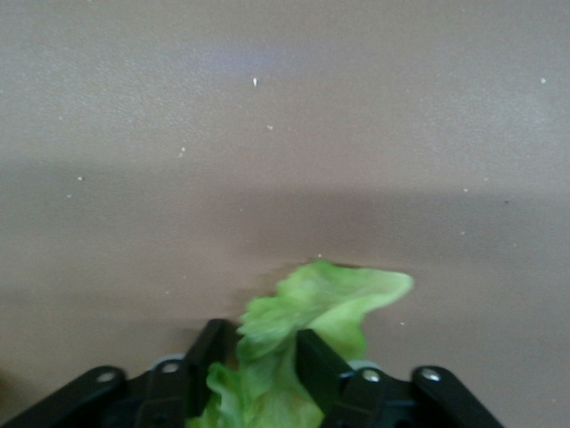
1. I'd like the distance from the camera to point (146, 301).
I'd say 0.151 metres.
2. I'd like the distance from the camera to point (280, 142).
I'd say 0.139 metres.
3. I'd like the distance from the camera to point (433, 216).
I'd say 0.145 metres.
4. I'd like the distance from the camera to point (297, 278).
I'd say 0.147 metres.
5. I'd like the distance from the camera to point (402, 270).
I'd say 0.149 metres.
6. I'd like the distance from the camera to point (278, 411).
I'd say 0.137 metres.
